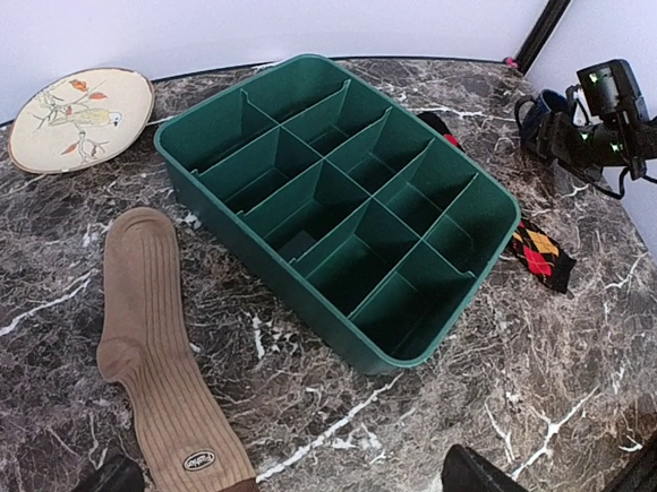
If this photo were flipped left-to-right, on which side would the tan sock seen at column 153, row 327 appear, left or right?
Right.
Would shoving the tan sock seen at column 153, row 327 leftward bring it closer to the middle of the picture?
No.
